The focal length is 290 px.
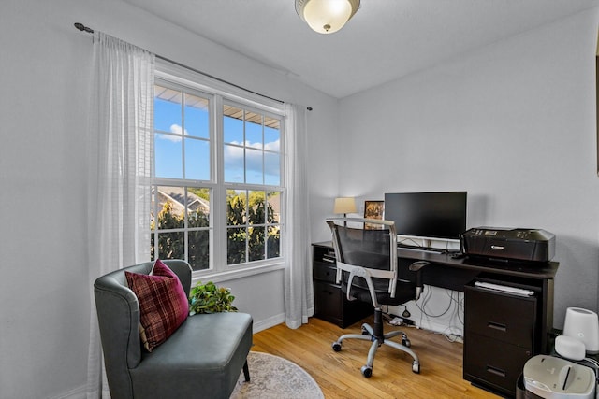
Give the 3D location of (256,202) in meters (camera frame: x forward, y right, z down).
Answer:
(2.92, -0.43, 0.03)

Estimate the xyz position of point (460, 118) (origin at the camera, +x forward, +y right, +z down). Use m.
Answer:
(2.71, 1.51, -0.77)

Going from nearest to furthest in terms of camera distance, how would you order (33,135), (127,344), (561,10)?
1. (127,344)
2. (33,135)
3. (561,10)

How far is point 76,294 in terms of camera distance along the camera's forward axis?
1.78 metres

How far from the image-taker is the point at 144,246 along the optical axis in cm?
198

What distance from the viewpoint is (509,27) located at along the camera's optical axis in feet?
7.45

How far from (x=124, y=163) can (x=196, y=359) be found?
51.2 inches

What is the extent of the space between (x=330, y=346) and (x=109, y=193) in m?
2.11

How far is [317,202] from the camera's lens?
3.42m

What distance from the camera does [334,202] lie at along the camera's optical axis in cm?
354

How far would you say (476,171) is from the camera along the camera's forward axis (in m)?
2.60

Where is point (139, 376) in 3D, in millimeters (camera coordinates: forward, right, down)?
(1367, -758, 840)

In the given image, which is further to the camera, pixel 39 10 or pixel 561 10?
pixel 561 10

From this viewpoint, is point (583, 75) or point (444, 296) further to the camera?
point (444, 296)

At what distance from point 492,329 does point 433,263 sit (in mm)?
549

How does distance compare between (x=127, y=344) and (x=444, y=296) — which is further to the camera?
(x=444, y=296)

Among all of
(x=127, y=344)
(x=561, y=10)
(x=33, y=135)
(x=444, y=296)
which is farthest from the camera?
(x=444, y=296)

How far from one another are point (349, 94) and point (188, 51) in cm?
198

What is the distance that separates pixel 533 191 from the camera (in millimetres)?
2297

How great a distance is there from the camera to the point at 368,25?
2213mm

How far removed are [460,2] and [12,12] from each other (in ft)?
8.98

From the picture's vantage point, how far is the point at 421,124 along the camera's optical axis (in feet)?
9.77

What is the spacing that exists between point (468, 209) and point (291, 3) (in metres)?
2.26
